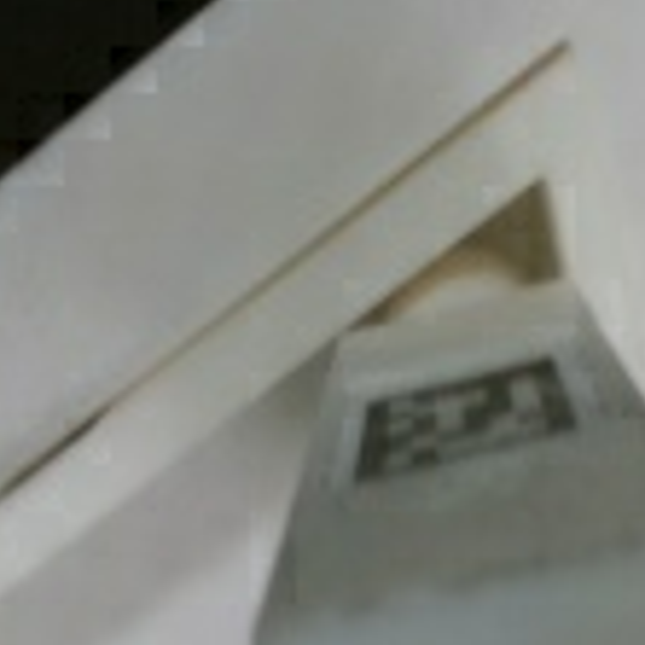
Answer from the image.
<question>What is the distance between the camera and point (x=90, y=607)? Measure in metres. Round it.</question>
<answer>0.16 meters</answer>
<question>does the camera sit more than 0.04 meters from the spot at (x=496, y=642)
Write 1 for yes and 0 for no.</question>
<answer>1</answer>
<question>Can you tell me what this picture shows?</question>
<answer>It is a blurry close-up of pale, slanted panels with a thin dark seam, a grey tapered piece bearing a black-and-white patterned marker, and a black area in the top left corner.</answer>
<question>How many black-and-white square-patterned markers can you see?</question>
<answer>There is one patterned marker.</answer>
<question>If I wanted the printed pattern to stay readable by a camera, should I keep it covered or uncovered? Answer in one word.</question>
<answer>Uncovered</answer>
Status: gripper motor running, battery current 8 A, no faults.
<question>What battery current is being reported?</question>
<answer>8 A</answer>
